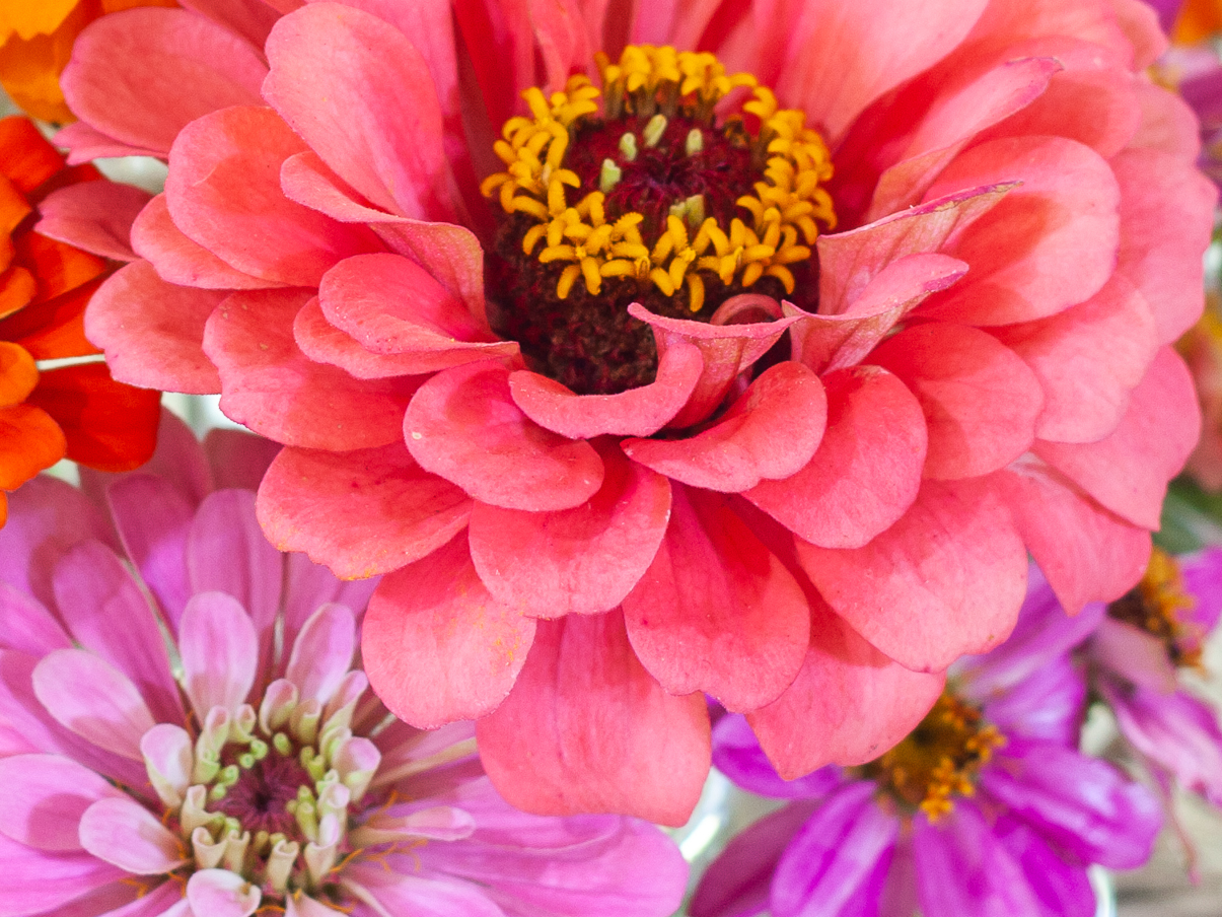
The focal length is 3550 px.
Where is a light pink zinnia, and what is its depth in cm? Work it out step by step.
Location: (761, 275)
Opposite edges: (109, 20), (1149, 509)
Apparent span = sqrt((1149 - 109)^2 + (509 - 20)^2) = 1149 px
Physical span: about 11.5 cm
Distance from the camera = focal length * physical span / apparent span = 3550 * 11.5 / 1149 = 35.5 cm
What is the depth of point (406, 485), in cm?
34.4
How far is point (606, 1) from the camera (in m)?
0.385
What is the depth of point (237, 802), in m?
0.371
